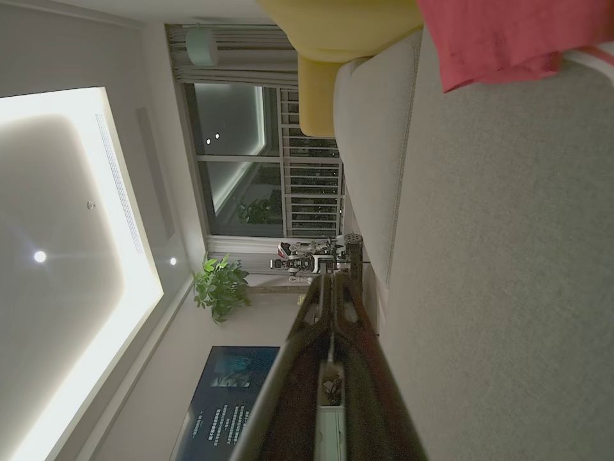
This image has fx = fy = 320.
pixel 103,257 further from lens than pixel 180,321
nope
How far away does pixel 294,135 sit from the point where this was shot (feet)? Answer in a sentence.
It's about 13.6 feet away.
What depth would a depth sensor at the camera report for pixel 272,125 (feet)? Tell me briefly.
13.5 feet or so.
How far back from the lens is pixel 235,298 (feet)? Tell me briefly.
12.9 feet.
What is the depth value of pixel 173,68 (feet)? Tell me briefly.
About 11.9 feet from the camera.
